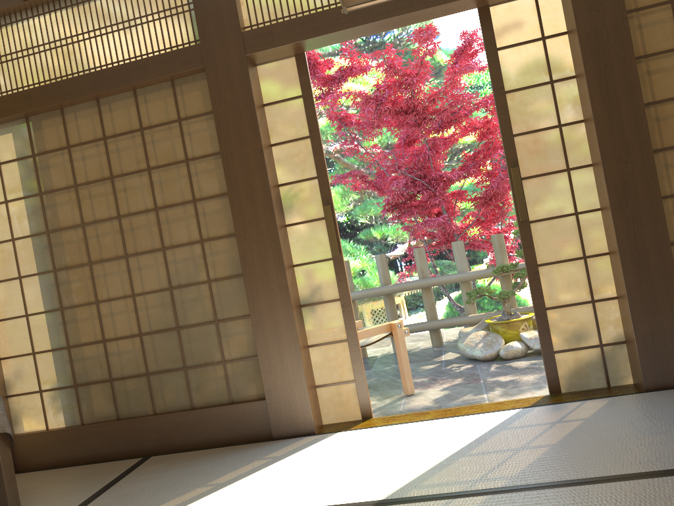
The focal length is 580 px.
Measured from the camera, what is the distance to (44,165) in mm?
3738

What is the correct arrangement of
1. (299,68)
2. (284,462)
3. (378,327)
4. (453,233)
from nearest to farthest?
(284,462) < (299,68) < (378,327) < (453,233)

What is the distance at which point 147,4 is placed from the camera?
3.58 metres

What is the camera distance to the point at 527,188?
3.31 metres

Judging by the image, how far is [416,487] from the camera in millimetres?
2362

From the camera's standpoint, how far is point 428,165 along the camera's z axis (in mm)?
6323

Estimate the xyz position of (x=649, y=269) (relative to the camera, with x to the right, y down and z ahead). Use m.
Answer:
(1.62, 0.08, 3.02)

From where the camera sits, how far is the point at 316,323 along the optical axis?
356cm

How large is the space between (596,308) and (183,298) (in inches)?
95.1

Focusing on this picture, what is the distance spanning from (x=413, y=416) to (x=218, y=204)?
5.58 feet

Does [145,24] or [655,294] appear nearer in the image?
[655,294]

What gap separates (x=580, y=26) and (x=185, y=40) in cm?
225

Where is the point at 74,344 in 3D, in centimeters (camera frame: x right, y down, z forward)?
(-168, 59, 373)

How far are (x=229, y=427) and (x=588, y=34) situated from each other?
297cm

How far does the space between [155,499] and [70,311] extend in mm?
1490

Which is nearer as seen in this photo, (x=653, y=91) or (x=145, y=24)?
(x=653, y=91)

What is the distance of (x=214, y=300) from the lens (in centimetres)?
355

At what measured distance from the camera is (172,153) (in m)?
3.58

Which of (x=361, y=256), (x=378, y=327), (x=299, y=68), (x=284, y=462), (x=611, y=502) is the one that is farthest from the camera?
(x=361, y=256)

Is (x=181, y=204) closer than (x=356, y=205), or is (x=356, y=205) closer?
(x=181, y=204)

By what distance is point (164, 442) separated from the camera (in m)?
3.58

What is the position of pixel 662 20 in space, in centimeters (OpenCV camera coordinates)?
(171, -122, 306)

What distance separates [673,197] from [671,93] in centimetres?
54
